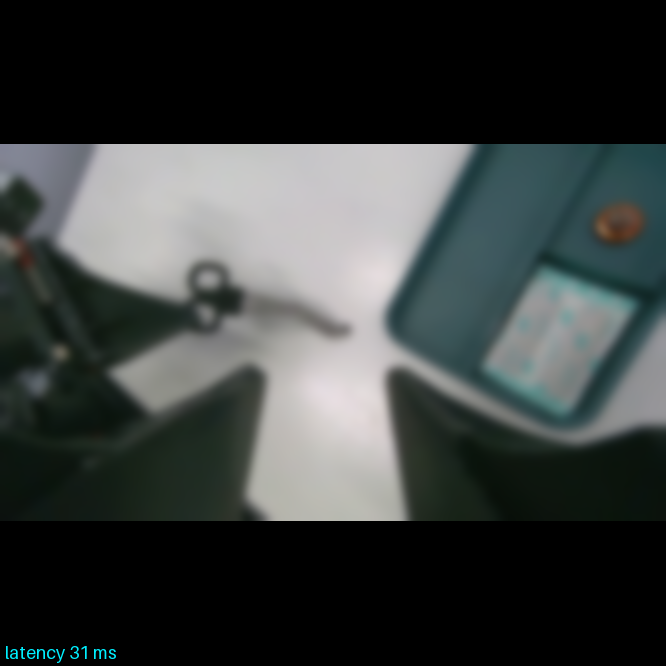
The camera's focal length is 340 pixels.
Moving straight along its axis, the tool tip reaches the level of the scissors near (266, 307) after 13.9 centimetres.
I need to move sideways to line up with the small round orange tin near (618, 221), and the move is 20.2 centimetres to the right.
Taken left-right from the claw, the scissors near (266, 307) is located 5.8 centimetres to the left.
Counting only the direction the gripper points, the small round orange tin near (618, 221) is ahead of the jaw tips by 12.7 centimetres.
